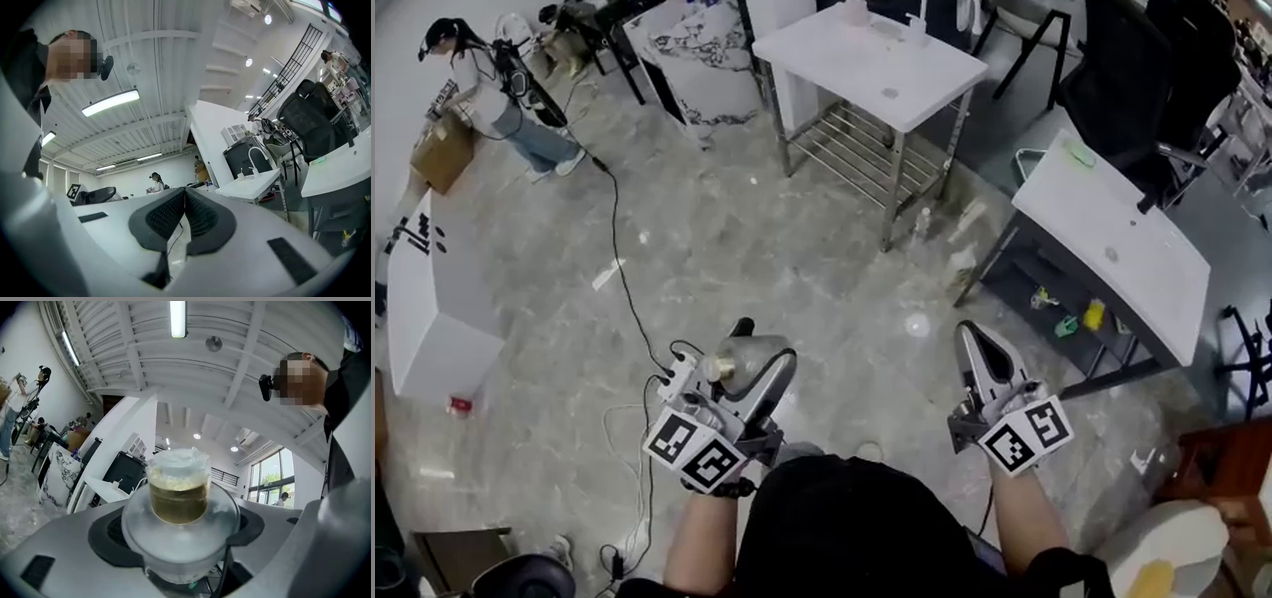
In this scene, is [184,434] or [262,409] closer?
[262,409]

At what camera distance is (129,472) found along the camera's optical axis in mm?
1272

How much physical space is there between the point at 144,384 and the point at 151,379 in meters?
0.214

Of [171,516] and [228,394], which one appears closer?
[171,516]

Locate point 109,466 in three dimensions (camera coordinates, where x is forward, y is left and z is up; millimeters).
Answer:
(1205, 1186, -267)

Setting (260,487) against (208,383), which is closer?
(208,383)

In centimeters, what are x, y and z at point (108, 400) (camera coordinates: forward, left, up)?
(236.3, 251.0, 164.9)

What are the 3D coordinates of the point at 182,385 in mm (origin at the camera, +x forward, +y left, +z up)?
(1657, 49, 1247)

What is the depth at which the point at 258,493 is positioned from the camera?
407.7 cm

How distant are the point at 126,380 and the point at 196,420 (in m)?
5.302

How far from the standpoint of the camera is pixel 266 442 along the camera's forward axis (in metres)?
4.254

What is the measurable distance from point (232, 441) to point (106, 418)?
7.051 meters

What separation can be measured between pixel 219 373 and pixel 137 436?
2579 millimetres

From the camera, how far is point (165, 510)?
6.3 centimetres

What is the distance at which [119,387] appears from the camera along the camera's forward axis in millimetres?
1897

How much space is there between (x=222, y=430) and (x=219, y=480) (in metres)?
3.433

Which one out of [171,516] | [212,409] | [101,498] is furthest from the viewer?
[212,409]

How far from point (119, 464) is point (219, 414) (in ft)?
6.318

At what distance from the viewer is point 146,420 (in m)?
3.053

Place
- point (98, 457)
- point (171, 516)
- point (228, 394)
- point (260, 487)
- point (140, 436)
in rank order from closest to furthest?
point (171, 516), point (98, 457), point (228, 394), point (140, 436), point (260, 487)

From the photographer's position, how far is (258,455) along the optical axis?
502.6cm

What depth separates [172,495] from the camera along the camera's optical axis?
0.062 meters

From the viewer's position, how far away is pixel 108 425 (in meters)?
1.726
